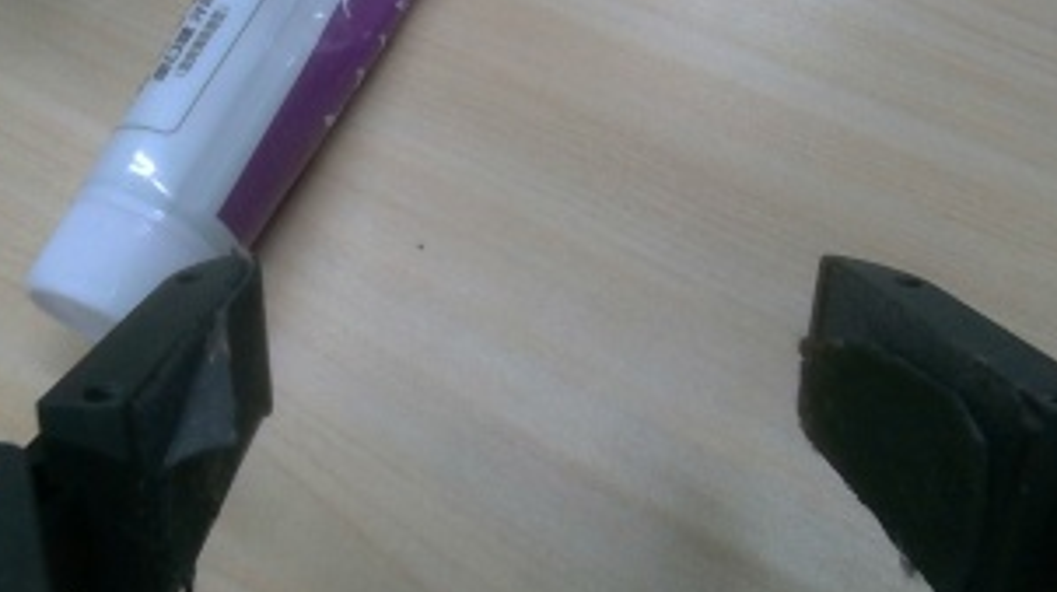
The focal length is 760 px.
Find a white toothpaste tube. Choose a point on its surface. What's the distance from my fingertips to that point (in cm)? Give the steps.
Where the fingertips would meet: at (524, 289), depth ~ 11.2 cm
White toothpaste tube: at (302, 1), depth ~ 15.3 cm
Ahead = object depth - fingertip depth = 15.3 - 11.2 = 4.1 cm
Right of the fingertips ~ -4.1 cm
Down from the fingertips ~ -5.5 cm
Total distance = sqrt(ahead**2 + right**2 + down**2) = sqrt(4.1**2 + (-4.1)**2 + (-5.5)**2) = 8.0 cm
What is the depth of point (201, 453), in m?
0.08
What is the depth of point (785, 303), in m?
0.14
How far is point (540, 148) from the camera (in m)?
0.16
